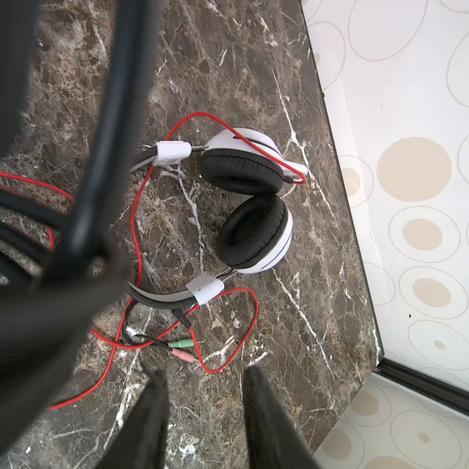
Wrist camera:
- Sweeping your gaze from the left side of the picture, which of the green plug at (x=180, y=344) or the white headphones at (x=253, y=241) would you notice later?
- The white headphones.
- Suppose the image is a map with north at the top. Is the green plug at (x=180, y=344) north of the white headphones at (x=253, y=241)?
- No.
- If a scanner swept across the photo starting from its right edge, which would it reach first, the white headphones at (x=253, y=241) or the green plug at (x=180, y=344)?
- The white headphones.
